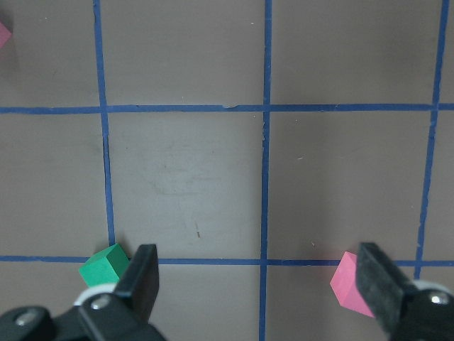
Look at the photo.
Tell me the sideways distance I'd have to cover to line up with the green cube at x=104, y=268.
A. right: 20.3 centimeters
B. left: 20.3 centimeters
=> B.
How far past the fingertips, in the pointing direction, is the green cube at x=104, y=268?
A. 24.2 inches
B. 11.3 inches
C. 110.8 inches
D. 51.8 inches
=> B.
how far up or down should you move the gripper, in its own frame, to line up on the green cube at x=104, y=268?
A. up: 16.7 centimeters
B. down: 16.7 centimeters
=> B.
